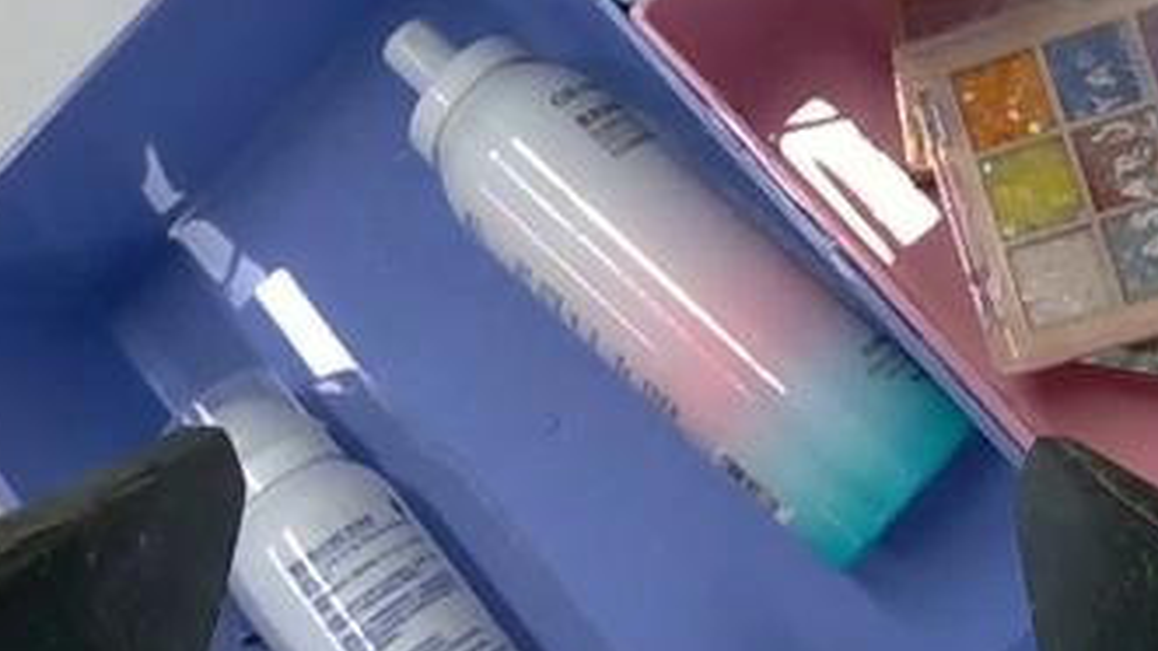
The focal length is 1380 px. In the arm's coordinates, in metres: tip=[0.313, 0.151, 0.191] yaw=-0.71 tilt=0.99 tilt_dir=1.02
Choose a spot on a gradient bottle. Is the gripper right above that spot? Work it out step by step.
Gradient bottle: at (757, 362)
Spot straight below the gripper: (797, 449)
Offset right in the image ≈ -0.008 m
Offset up in the image ≈ 0.017 m
Image right, in the arm's axes = (cos(yaw), sin(yaw)) = (cos(-0.71), sin(-0.71)) = (0.758, -0.652)
Image up, in the arm's axes = (-sin(yaw), cos(yaw)) = (0.652, 0.758)
Move = offset right × image right + offset up × image up = -0.008 × (0.758, -0.652) + 0.017 × (0.652, 0.758) = (0.005, 0.018) m
Target = tip + move = (0.313, 0.151) + (0.005, 0.018) = (0.318, 0.169) m
Distance to move = √(0.005² + 0.018²) = 0.019 m
Lined up (within 0.02 m)? 0.019 < 0.02, so yes
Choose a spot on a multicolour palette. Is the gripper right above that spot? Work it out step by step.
Multicolour palette: at (1114, 127)
Spot straight below the gripper: (797, 449)
Offset right in the image ≈ 0.062 m
Offset up in the image ≈ 0.063 m
Image right, in the arm's axes = (cos(yaw), sin(yaw)) = (cos(-0.71), sin(-0.71)) = (0.758, -0.652)
Image up, in the arm's axes = (-sin(yaw), cos(yaw)) = (0.652, 0.758)
Move = offset right × image right + offset up × image up = 0.062 × (0.758, -0.652) + 0.063 × (0.652, 0.758) = (0.088, 0.007) m
Target = tip + move = (0.313, 0.151) + (0.088, 0.007) = (0.401, 0.158) m
Distance to move = √(0.088² + 0.007²) = 0.088 m
Lined up (within 0.02 m)? 0.088 ≥ 0.02, so no
